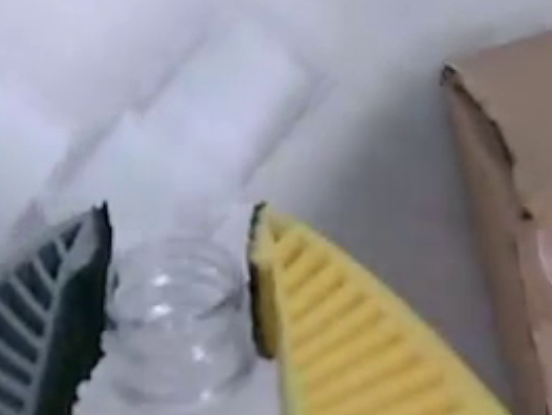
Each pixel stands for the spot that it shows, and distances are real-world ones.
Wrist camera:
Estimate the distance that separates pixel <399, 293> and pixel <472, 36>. 1.8 inches.
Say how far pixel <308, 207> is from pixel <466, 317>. 1.3 inches.
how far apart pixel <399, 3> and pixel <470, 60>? 0.6 inches.
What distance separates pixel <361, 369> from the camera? 4.3 inches.
